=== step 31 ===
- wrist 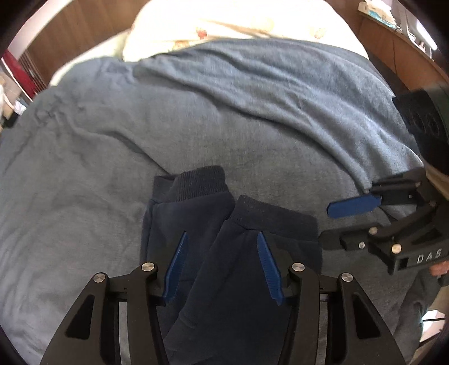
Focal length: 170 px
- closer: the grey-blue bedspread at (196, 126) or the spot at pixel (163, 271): spot at pixel (163, 271)
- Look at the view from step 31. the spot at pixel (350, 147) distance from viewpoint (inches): 7.3
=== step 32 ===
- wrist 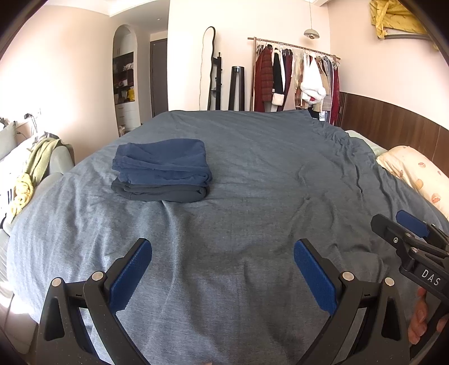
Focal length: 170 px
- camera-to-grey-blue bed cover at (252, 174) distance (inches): 21.0
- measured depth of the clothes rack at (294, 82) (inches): 53.5
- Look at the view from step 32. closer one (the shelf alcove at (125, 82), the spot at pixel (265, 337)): spot at pixel (265, 337)
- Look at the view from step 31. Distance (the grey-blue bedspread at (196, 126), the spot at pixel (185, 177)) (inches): 3.2
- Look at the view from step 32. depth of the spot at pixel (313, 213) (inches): 14.6
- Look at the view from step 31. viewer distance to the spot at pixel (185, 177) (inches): 6.6
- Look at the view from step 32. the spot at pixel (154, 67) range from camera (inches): 111.9
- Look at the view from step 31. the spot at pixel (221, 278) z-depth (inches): 5.3
